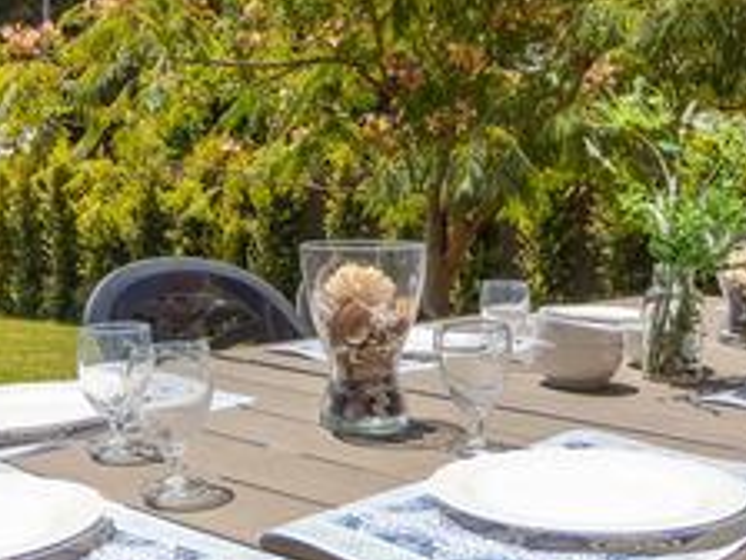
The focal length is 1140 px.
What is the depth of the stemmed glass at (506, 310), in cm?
220.9
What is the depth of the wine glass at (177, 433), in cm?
119.2
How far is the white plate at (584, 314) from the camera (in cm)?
263.1
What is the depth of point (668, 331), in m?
1.906
